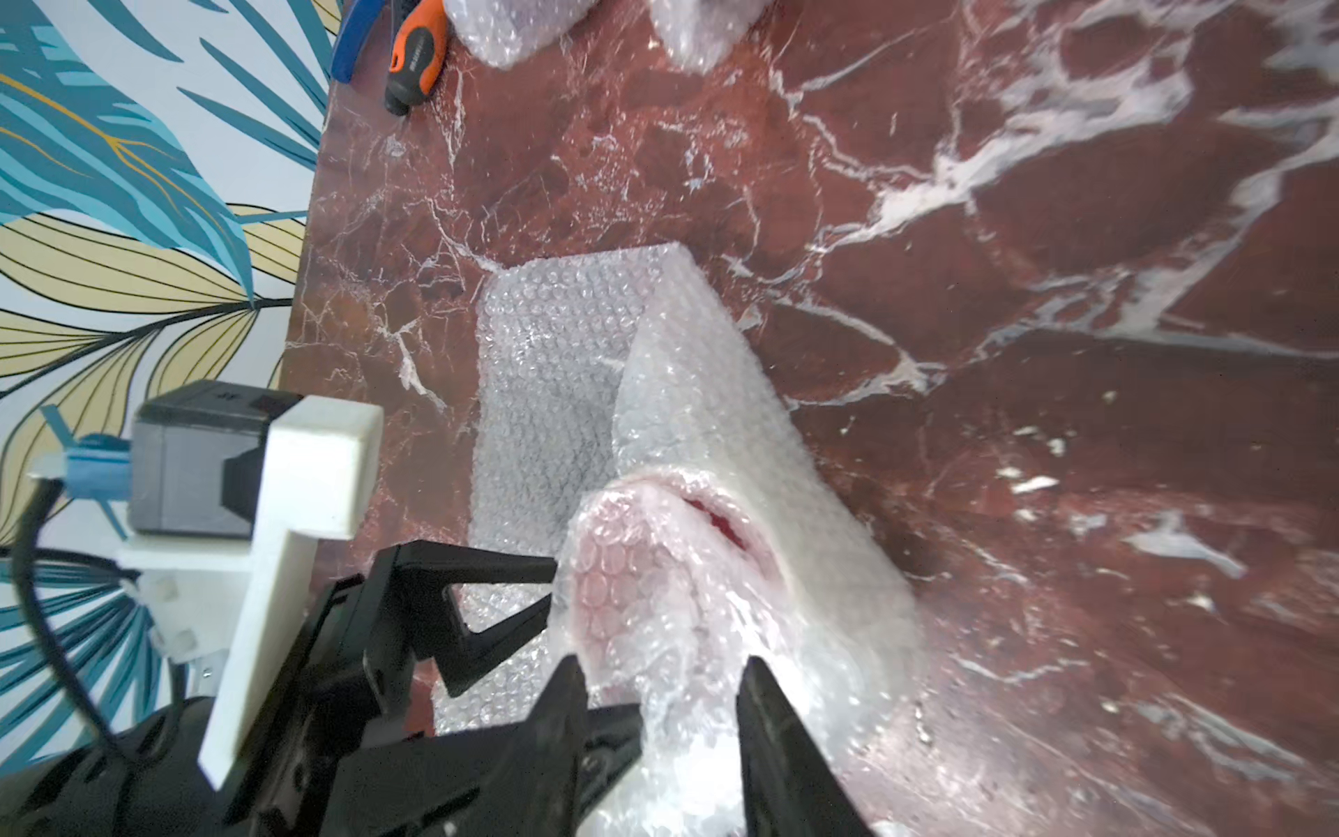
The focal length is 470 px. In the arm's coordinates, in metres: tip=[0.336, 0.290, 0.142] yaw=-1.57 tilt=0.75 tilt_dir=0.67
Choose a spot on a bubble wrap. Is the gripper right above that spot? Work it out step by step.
Bubble wrap: at (644, 469)
Where the gripper would land: (731, 624)
Offset right in the image: about -0.033 m
Offset up in the image: about 0.039 m
Image right, in the arm's axes = (cos(yaw), sin(yaw)) = (cos(-1.57), sin(-1.57)) = (0.001, -1.000)
Image up, in the arm's axes = (-sin(yaw), cos(yaw)) = (1.000, 0.001)
Move = offset right * image right + offset up * image up = -0.033 * (0.001, -1.000) + 0.039 * (1.000, 0.001) = (0.039, 0.033) m
Goal = tip + move = (0.336, 0.290) + (0.039, 0.033) = (0.375, 0.323) m
Distance to move = sqrt(0.039^2 + 0.033^2) = 0.051 m
Lined up (within 0.02 m)? 0.051 >= 0.02, so no
